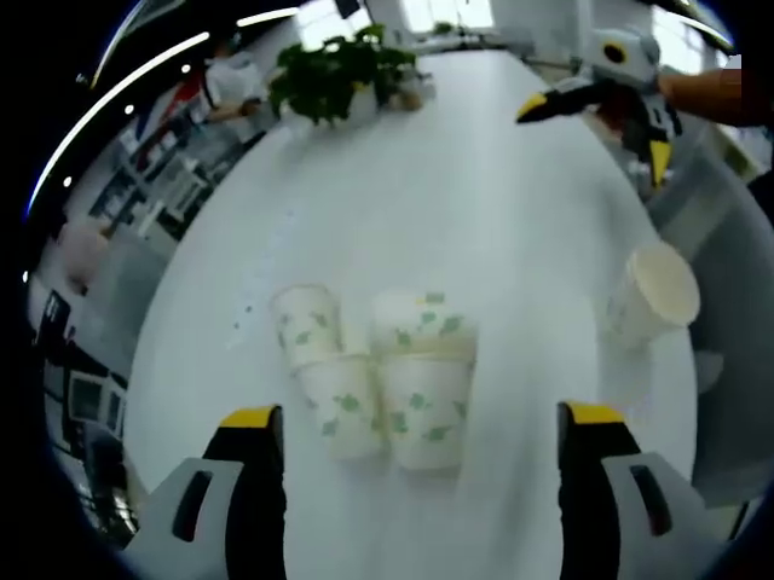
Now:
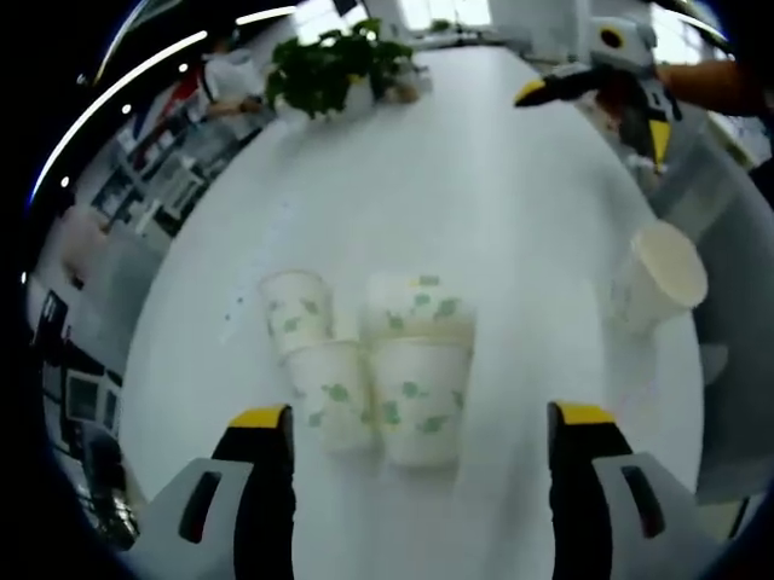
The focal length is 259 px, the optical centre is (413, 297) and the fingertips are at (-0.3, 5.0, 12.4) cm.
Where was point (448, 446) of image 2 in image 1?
[451, 453]
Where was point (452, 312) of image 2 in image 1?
[457, 328]
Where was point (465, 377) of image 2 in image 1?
[467, 388]
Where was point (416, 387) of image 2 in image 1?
[423, 399]
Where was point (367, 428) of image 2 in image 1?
[376, 435]
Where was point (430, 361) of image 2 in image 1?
[436, 375]
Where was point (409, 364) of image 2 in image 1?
[416, 378]
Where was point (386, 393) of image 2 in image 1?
[394, 404]
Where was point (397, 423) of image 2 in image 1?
[405, 432]
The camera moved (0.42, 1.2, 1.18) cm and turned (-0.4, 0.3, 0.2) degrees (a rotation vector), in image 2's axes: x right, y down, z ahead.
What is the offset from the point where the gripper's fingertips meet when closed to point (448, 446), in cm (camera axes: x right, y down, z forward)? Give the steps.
In image 1: (451, 453)
Lens distortion: too large to triangulate
Depth ≈ 14.6 cm
Right of the camera ≈ 2.2 cm
Down from the camera ≈ 9.6 cm
From the fingertips = (right, down, depth) - fingertips = (2.2, 9.6, 14.6) - (-0.3, 5.0, 12.4) = (2.5, 4.6, 2.2) cm
Is that point where the fingertips would close? no
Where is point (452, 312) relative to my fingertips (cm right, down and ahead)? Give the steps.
In image 1: (457, 328)
Lens distortion: too large to triangulate
Depth ≈ 18.2 cm
Right of the camera = (x - centre x) × depth / focal length = (452 - 413) × 18.2 / 259 = 2.7 cm
Down from the camera = (y - centre y) × depth / focal length = (312 - 297) × 18.2 / 259 = 1.1 cm
From the fingertips = (right, down, depth) - fingertips = (2.7, 1.1, 18.2) - (-0.3, 5.0, 12.4) = (3.0, -3.9, 5.8) cm
Is that point where the fingertips would close? no
